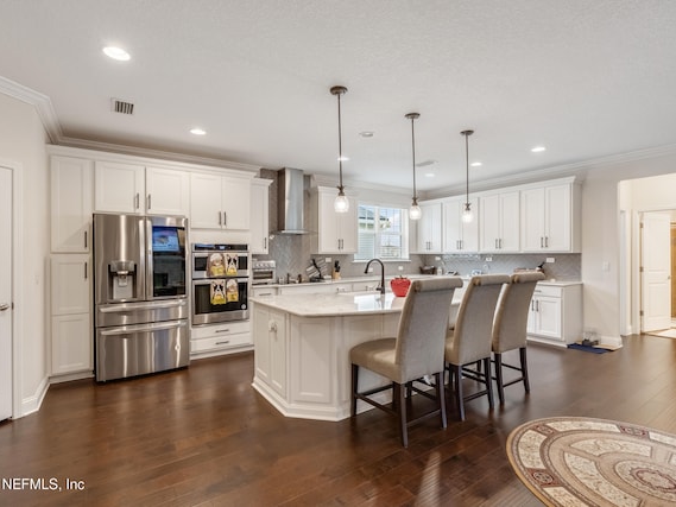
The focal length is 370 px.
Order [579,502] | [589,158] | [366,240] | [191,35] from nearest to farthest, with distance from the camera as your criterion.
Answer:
[579,502] → [191,35] → [589,158] → [366,240]

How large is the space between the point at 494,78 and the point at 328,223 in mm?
3576

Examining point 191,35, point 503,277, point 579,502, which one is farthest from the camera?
point 503,277

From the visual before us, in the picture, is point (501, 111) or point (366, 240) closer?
point (501, 111)

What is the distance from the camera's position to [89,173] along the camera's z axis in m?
3.90

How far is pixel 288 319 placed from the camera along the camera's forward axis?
9.70 ft

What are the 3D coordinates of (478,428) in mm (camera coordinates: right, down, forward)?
(1058, 1319, 2764)

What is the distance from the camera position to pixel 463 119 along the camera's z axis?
370 centimetres

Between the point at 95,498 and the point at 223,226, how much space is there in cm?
331

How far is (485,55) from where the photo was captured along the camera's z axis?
8.23 ft

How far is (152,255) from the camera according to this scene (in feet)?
13.3

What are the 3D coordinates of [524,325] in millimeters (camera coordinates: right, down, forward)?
(1750, 681, 3440)

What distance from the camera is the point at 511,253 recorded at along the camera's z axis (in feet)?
20.5

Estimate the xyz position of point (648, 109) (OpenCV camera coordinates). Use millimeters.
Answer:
(2930, -1358, 3476)

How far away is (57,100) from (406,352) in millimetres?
3630

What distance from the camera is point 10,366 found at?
2.88m

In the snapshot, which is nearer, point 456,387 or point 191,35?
point 191,35

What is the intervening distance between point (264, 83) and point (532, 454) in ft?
10.8

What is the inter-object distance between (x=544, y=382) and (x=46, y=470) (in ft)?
13.7

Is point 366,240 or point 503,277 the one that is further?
point 366,240

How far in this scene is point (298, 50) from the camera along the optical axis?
244 centimetres

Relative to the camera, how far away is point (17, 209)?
2.93 metres

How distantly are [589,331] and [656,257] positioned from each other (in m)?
2.17
